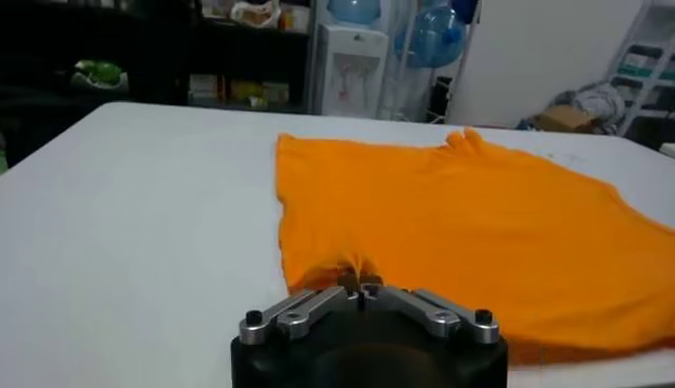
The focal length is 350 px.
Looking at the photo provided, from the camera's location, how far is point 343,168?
0.513 m

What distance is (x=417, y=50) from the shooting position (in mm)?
1697

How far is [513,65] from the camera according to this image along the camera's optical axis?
2.250 metres

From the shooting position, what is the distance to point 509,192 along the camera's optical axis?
510 mm

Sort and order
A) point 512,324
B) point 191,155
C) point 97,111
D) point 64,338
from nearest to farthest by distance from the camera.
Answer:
point 64,338
point 512,324
point 191,155
point 97,111

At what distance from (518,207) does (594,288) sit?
0.153 m

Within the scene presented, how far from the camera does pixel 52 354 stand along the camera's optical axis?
0.733 ft

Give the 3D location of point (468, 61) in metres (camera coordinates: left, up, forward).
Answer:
(-0.809, 0.855, 2.177)

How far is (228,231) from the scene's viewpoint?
1.172 ft

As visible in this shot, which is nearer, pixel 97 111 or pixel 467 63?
pixel 97 111

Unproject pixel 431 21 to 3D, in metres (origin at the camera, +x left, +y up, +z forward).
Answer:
(-0.432, 0.831, 1.631)

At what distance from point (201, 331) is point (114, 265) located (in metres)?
0.112

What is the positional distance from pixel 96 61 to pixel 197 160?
1567mm

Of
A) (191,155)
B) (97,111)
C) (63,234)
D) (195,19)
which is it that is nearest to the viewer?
(63,234)

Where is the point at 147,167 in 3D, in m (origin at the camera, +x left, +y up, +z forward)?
(0.252, 0.039, 0.449)

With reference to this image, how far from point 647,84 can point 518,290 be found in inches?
108.55

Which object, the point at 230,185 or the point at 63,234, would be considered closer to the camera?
the point at 63,234

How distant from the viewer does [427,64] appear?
1.723 metres

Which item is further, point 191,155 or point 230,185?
point 191,155

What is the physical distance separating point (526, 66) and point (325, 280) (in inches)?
98.73

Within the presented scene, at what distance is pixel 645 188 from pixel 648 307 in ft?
1.311

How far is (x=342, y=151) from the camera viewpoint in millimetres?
563

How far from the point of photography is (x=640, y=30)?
2.253 m
